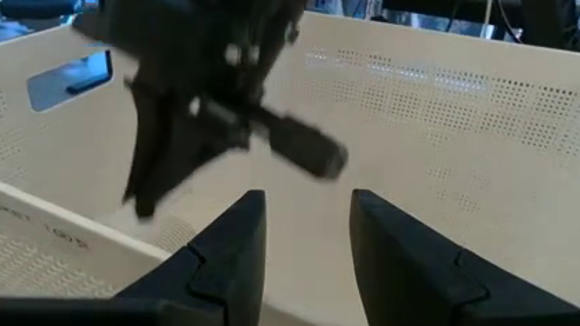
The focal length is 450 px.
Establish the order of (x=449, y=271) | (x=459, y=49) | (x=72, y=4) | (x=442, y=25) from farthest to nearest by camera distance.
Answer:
1. (x=72, y=4)
2. (x=442, y=25)
3. (x=459, y=49)
4. (x=449, y=271)

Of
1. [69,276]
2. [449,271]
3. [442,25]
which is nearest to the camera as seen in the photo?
[449,271]

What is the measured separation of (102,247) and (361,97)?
0.292 m

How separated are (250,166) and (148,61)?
25.7cm

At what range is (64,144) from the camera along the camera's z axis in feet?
1.047

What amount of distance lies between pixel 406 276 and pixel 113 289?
4.29 inches

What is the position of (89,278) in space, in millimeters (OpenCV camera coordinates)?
(-68, 39, 149)

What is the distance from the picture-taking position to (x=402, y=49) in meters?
0.362

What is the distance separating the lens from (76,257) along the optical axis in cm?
14.4

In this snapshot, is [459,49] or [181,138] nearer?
[181,138]

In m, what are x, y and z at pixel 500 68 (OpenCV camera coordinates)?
(0.157, -0.072, 0.343)

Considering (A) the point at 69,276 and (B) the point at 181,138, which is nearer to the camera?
(A) the point at 69,276

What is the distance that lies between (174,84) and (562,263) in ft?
1.002

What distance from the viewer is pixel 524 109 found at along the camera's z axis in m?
0.351

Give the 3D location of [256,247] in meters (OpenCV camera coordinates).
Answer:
(-0.007, 0.016, 0.087)

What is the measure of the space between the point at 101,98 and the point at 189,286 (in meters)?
0.319

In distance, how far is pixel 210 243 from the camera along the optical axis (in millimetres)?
76

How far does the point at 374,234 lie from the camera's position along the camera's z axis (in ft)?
0.282

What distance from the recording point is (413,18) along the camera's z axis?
3.507ft

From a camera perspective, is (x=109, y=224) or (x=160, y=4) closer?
(x=160, y=4)

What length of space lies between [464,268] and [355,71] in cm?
32.8

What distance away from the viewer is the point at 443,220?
0.406 meters

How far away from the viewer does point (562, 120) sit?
1.136ft
